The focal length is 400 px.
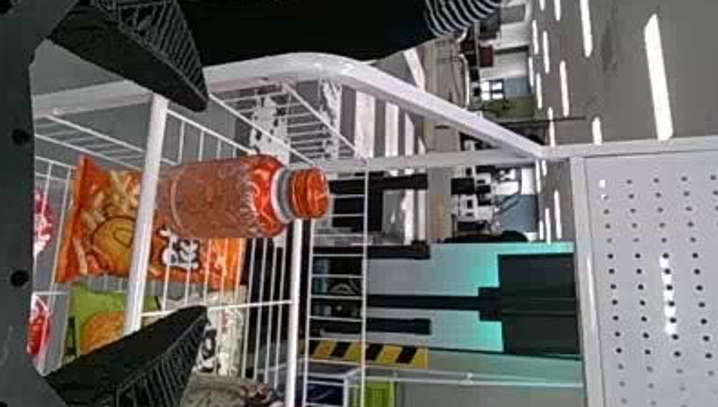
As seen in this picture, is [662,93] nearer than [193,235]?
No

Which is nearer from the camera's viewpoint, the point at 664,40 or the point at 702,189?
the point at 702,189

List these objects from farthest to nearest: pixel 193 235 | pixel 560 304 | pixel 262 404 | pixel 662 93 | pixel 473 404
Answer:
pixel 662 93 > pixel 473 404 > pixel 560 304 > pixel 193 235 > pixel 262 404

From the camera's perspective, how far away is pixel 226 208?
0.948ft

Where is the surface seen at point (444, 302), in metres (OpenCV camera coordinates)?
(0.288, 0.334, 1.321)

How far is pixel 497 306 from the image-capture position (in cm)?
126.5

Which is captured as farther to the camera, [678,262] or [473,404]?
[473,404]

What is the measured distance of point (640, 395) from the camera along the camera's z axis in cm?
38.2

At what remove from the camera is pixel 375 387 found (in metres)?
1.77

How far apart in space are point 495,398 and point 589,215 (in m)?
1.72

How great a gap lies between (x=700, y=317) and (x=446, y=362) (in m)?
1.74

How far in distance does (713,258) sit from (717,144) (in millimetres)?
120

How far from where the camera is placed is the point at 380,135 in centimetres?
422.5

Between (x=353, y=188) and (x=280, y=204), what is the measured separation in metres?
1.52

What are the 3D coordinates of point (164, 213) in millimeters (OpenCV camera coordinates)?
(-152, 8, 307)

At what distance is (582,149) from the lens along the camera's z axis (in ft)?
1.46

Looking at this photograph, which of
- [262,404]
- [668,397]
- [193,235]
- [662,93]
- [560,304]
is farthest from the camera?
[662,93]

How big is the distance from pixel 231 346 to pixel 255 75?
391 millimetres

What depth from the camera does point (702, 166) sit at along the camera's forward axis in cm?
40.3

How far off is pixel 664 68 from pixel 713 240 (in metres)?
4.26

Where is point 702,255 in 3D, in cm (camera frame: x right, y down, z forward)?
(34.6, 5.2, 38.8)

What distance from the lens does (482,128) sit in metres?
0.38

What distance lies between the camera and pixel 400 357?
203.6 cm
